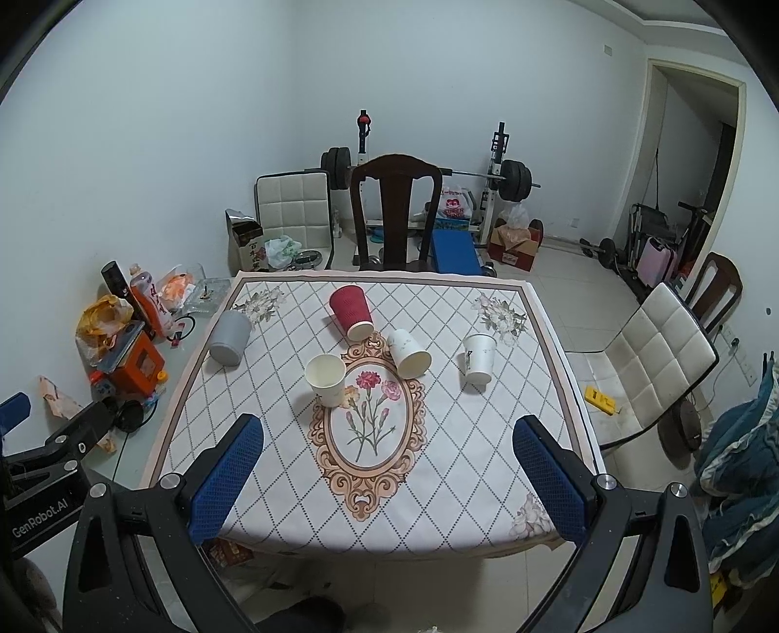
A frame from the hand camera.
Q: If the image were wrongly displayed as its mirror image, which way would one look from the red ribbed cup at pixel (351, 312) to find the grey cup at pixel (229, 338), left or right?
A: Right.
Q: If a point cloud filter discards everything beyond a cutoff distance, which of the white cup at pixel (409, 353) or the dark wooden chair at pixel (395, 214) could survive while the other is cut?
A: The white cup.
Q: If the camera faces along -z, as in OpenGL, which would have the smaller z coordinate, the grey cup at pixel (229, 338) or the dark wooden chair at pixel (395, 214)?
A: The dark wooden chair.
Q: In a list sorted by increasing x-coordinate, would an object exactly at the image centre come before or after the grey cup at pixel (229, 338)?
A: After.
